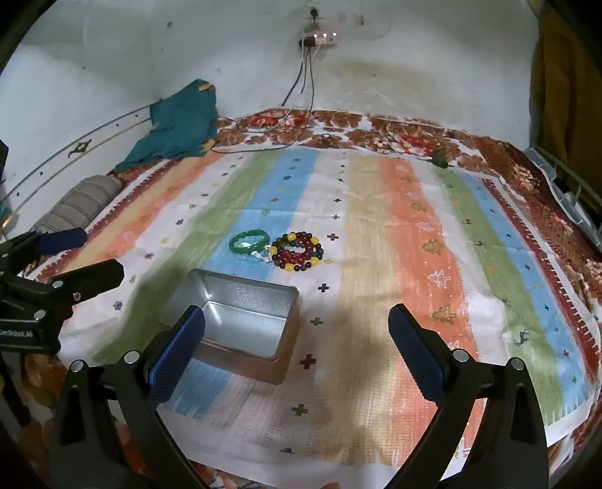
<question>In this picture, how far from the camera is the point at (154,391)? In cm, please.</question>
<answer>5 cm.</answer>
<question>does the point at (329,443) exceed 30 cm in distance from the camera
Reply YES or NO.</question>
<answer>NO.</answer>
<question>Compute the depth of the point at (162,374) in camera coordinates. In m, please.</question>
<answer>0.06 m.</answer>
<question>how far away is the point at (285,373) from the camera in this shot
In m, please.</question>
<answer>0.22 m.</answer>
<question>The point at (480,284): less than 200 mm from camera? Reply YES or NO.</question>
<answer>NO.</answer>
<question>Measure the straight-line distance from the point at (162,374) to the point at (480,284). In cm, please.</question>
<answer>43 cm.</answer>
